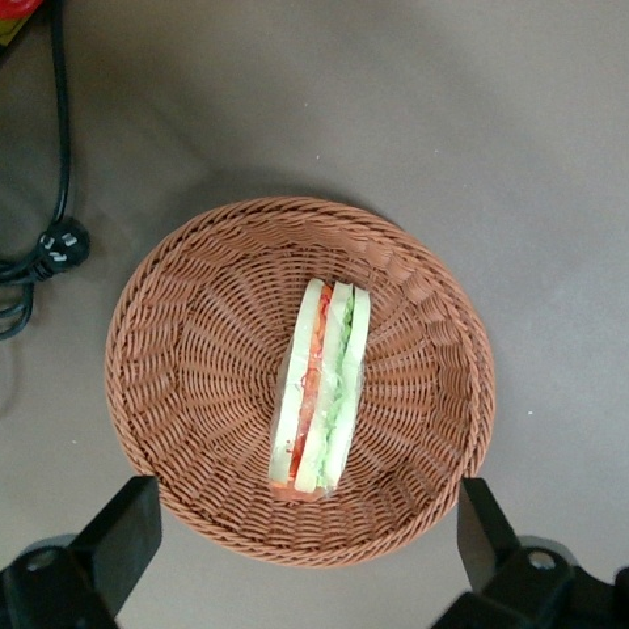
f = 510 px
Relative to the whole basket near (203, 321), is steering to the right a move toward or away from it?
=> away from
Which image half, left or right, should the arm drop a lid in so it shares a side with the part of the whole basket near (203, 321)?
=> left
